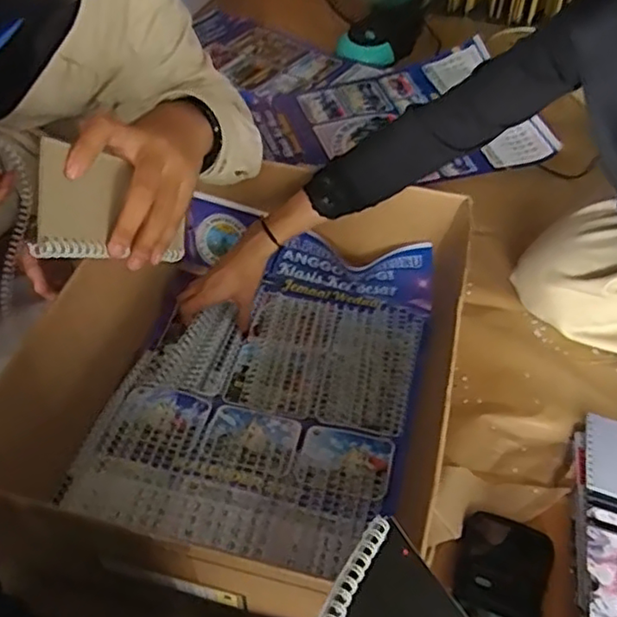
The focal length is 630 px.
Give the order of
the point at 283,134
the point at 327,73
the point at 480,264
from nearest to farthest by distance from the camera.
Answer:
1. the point at 480,264
2. the point at 283,134
3. the point at 327,73

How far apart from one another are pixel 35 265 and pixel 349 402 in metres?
0.41

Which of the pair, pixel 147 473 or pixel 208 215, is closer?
pixel 147 473

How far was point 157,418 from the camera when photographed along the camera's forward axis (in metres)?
0.65

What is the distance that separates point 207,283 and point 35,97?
0.31 metres

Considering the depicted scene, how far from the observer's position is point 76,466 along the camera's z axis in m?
0.60

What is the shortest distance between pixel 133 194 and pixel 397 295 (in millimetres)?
413

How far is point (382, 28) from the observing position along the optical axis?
4.219 ft

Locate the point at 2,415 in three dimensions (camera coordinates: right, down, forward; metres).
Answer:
(-0.242, 0.085, 0.490)

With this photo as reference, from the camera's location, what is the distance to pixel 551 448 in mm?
676

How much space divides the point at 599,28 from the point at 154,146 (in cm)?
41.6

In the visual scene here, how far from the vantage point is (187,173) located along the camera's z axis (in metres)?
0.50

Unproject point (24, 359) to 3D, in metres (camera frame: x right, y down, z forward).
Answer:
(-0.237, 0.043, 0.520)

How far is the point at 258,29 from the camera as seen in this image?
130.6 centimetres

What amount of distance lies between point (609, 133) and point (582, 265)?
147 mm

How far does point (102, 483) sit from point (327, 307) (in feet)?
1.10

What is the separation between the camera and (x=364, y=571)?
1.015 ft

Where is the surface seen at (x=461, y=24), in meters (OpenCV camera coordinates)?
(0.341, -0.632, 1.453)

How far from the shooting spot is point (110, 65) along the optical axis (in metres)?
0.74

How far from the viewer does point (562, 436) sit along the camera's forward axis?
685 millimetres

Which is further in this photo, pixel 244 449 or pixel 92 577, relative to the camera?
pixel 244 449

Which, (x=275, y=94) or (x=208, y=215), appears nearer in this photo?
(x=208, y=215)

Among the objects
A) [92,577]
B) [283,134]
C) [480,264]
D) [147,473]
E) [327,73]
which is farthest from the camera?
[327,73]
